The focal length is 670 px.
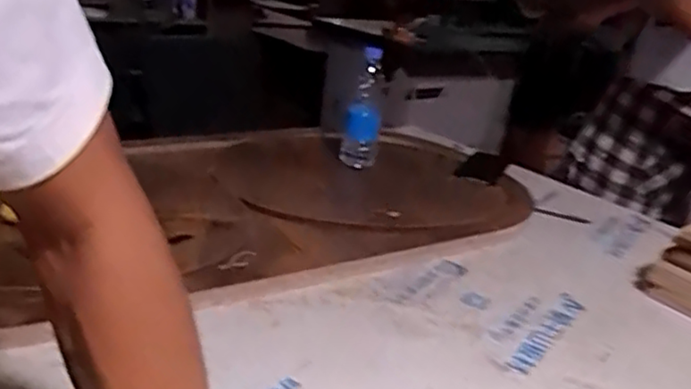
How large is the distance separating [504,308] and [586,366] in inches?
5.15

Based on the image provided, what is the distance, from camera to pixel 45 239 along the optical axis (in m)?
0.351

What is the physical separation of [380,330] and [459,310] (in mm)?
124

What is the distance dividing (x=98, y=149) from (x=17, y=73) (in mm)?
63

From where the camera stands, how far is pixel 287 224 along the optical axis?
0.978 m

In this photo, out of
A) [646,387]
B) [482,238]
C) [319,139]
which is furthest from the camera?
[319,139]

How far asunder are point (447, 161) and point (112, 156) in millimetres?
1007

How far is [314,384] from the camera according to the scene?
68.1 centimetres

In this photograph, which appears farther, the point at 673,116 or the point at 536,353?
the point at 673,116

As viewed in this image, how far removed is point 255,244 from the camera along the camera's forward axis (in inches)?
37.57

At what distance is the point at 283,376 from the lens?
69.0 cm

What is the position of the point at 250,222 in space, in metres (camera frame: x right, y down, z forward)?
(-0.137, 0.041, 0.969)

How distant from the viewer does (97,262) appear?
34.8 cm

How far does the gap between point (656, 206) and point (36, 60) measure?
1.521 m

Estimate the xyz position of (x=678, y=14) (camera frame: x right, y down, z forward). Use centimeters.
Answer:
(53.2, -28.8, 107.4)

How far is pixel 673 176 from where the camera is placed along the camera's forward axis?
148.7 centimetres

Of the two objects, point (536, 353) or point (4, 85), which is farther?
point (536, 353)

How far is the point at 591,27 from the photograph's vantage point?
92.38 inches

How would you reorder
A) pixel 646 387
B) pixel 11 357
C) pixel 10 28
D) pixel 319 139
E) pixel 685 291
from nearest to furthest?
pixel 10 28 → pixel 11 357 → pixel 646 387 → pixel 685 291 → pixel 319 139

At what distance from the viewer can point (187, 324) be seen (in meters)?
0.376

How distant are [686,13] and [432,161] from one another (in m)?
0.500

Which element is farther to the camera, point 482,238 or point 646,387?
point 482,238

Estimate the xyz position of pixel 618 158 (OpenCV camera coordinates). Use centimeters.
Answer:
(61.7, -8.2, 152.1)
